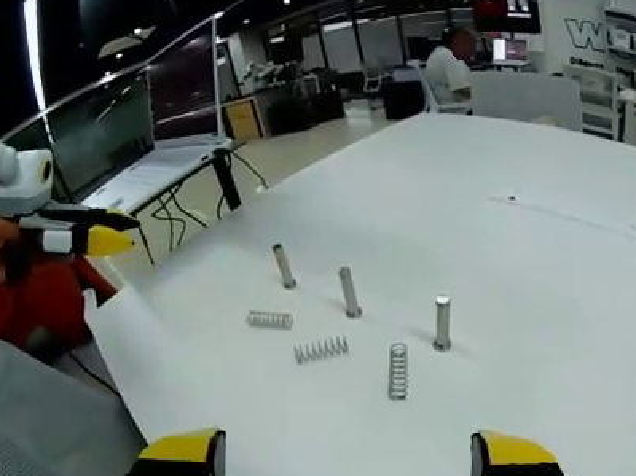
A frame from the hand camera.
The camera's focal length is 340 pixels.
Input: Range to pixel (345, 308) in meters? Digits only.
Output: 0.360
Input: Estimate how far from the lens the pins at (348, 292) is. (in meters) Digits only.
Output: 0.331
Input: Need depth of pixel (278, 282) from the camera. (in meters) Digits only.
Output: 0.432
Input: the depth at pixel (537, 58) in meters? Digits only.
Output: 3.733
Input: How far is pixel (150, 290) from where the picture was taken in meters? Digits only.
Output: 0.502
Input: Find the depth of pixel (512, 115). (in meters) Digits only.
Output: 1.074
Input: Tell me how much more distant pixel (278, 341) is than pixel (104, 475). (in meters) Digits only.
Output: 0.140
